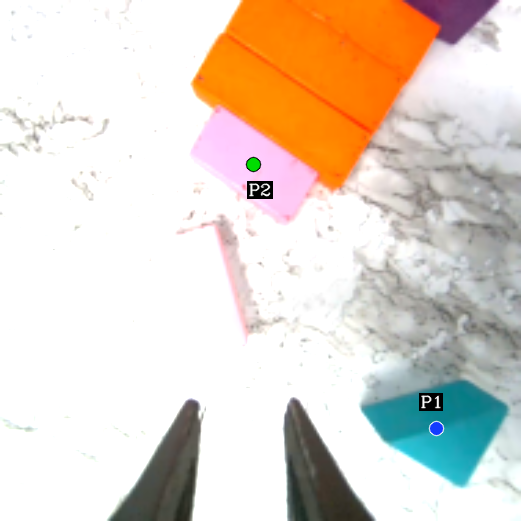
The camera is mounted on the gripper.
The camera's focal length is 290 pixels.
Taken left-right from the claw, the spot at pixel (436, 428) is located nine centimetres to the right.
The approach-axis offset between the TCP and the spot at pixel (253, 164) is nine centimetres.
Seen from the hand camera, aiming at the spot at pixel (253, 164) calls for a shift up.
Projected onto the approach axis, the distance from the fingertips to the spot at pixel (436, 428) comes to two centimetres.
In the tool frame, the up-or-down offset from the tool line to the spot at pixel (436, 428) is four centimetres down.
